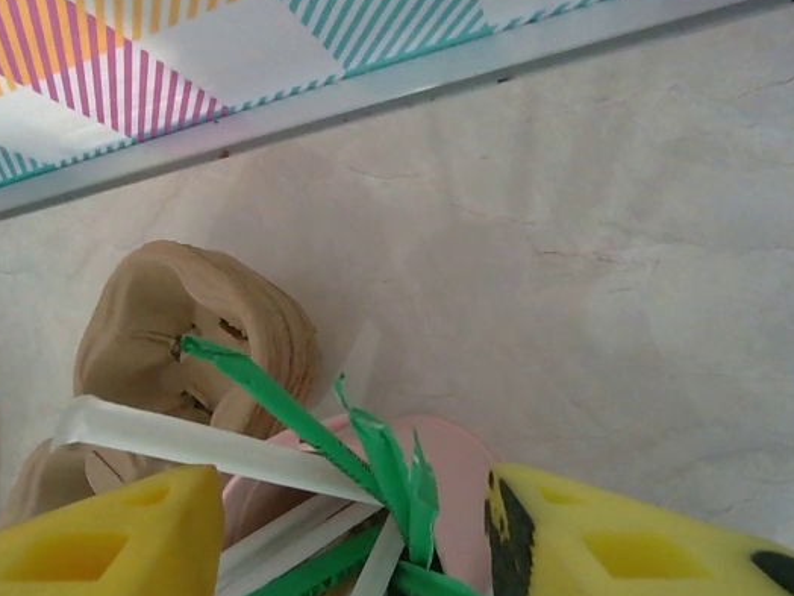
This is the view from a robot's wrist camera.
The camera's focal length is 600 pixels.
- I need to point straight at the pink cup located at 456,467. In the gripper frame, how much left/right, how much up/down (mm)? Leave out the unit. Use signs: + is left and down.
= -49, 125
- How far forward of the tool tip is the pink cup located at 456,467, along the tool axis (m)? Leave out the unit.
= 0.133
